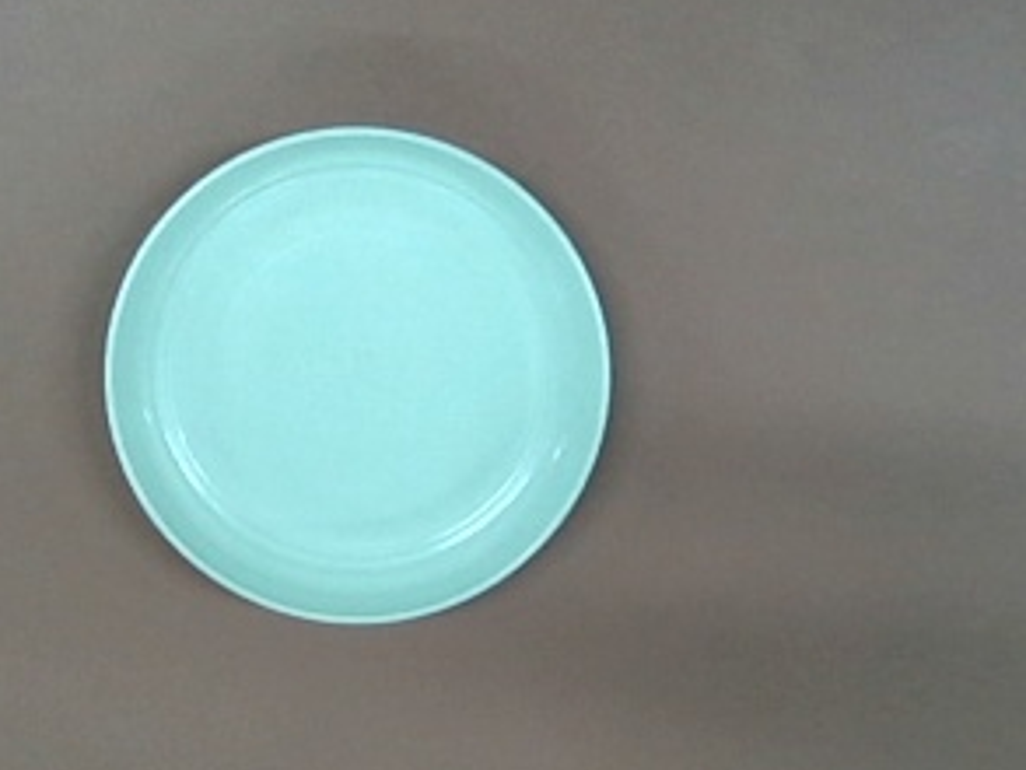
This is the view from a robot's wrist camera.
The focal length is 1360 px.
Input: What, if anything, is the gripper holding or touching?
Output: The gripper is not visibly holding or touching anything.
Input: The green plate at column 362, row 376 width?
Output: The green plate at column 362, row 376 is roughly 201 millimeters across.
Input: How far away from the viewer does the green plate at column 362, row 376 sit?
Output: Seen from the camera, the green plate at column 362, row 376 lies at a depth of 555 millimeters.
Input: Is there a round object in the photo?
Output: Yes, there is.
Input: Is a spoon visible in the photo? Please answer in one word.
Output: No
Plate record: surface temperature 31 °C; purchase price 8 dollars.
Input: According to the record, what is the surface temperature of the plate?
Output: The surface temperature of the plate is 31 °C.
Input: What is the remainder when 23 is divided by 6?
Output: The remainder is 5.
